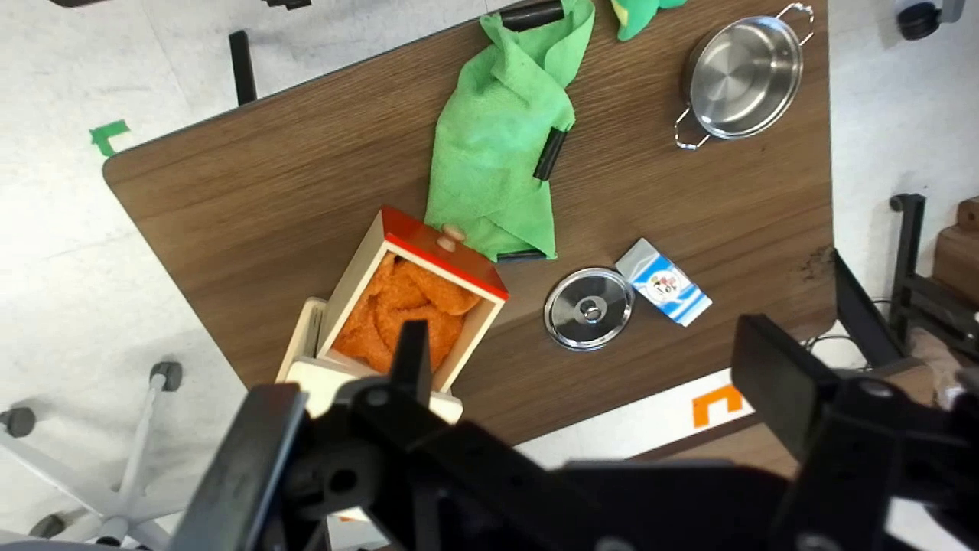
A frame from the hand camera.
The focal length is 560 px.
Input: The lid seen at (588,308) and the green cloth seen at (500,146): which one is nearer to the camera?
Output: I'd say the green cloth.
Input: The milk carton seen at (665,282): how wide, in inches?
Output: Just about 1.8 inches.
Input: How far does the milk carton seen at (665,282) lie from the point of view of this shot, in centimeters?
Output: 58.5 centimeters, roughly.
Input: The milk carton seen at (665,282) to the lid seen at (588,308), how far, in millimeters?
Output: Close to 84 millimeters.
